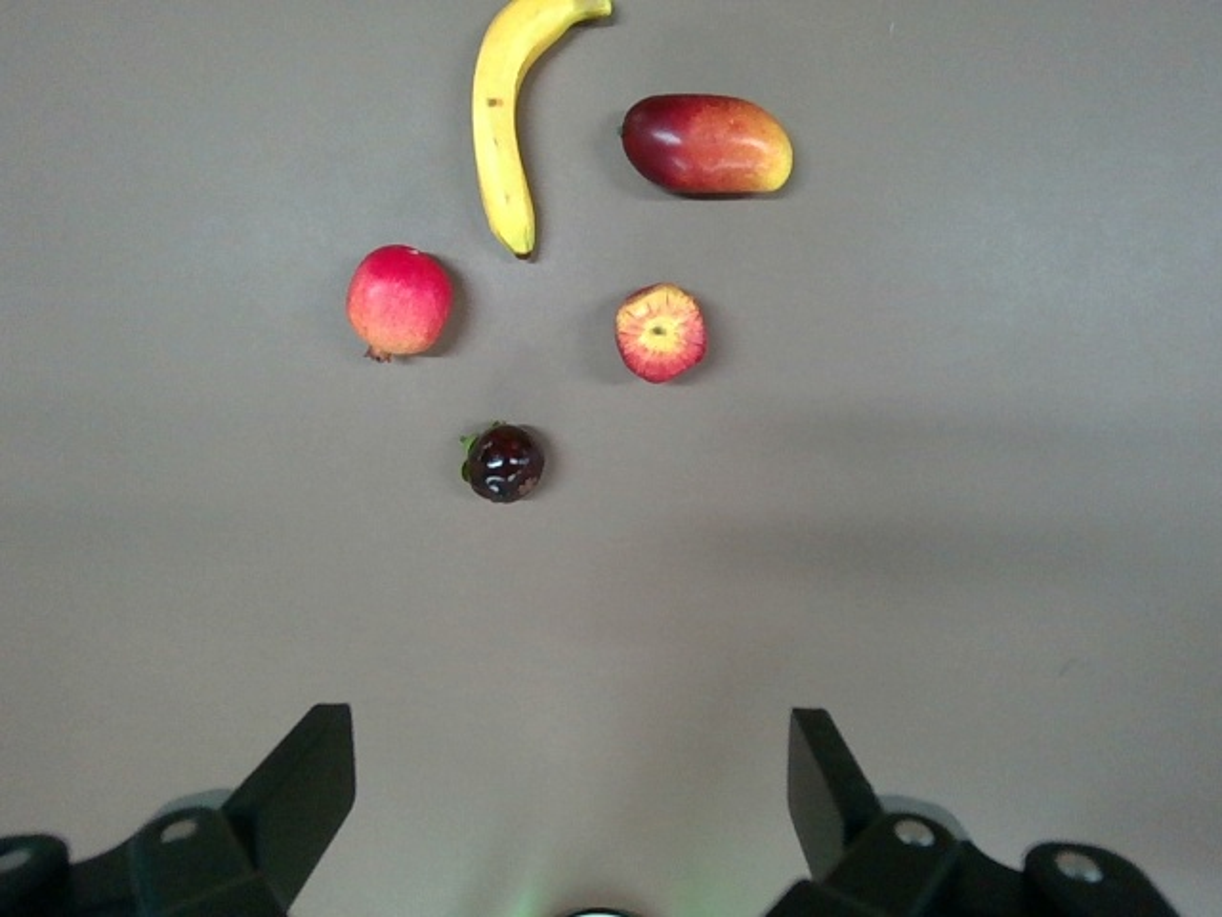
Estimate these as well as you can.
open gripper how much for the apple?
roughly 63 millimetres
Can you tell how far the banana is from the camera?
roughly 522 millimetres
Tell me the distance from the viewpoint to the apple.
roughly 521 millimetres
